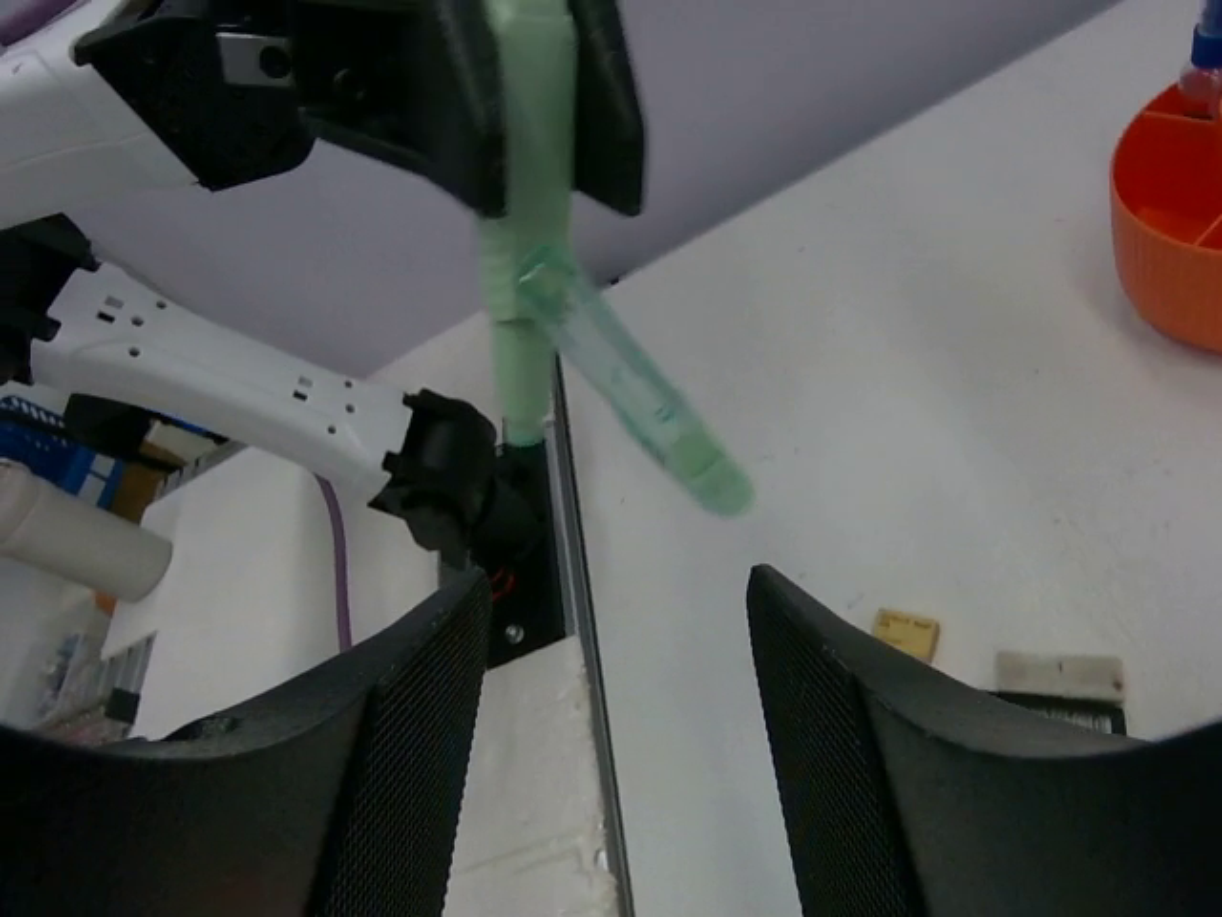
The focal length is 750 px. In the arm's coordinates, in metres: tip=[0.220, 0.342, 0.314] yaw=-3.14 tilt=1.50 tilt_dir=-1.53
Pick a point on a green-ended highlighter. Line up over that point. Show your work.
Green-ended highlighter: pixel (562, 300)
Where the gripper would land: (927, 817)
Error right in the picture ≈ 0.018 m, ignoring height (the point only appears left of the landing spot because of the viewpoint)
Error up in the picture ≈ 0.017 m
Picture right, in the arm's axes = (cos(yaw), sin(yaw)) = (cos(-3.14), sin(-3.14)) = (-1.000, -0.002)
Picture up, in the arm's axes = (-sin(yaw), cos(yaw)) = (0.002, -1.000)
Move = error right * picture right + error up * picture up = 0.018 * (-1.000, -0.002) + 0.017 * (0.002, -1.000) = (-0.018, -0.017) m
Target = tip + move = (0.220, 0.342) + (-0.018, -0.017) = (0.202, 0.325) m
Distance to move = sqrt((-0.018)^2 + (-0.017)^2) = 0.025 m
Already lined up (within 0.02 m)? 0.025 >= 0.02, so no
